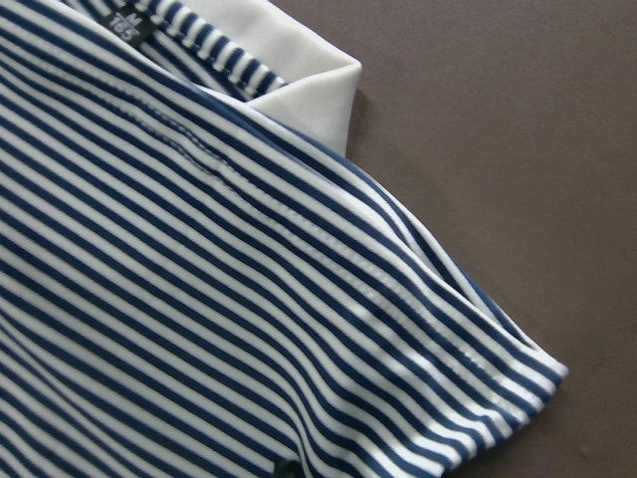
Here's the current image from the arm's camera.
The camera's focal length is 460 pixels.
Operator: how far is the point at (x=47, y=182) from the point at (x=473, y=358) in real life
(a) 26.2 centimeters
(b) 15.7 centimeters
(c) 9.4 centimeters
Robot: b
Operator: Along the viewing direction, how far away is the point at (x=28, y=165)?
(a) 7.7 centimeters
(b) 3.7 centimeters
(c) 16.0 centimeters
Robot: c
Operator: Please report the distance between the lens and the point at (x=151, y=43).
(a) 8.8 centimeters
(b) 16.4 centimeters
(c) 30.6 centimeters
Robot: b
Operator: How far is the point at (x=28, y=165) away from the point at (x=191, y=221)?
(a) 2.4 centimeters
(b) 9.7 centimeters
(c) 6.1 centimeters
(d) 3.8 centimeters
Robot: c
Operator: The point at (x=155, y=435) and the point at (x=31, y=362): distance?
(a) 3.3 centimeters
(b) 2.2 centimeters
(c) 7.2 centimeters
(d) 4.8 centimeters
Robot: d
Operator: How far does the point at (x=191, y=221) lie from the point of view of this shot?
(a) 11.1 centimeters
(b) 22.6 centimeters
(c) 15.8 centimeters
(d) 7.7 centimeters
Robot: c
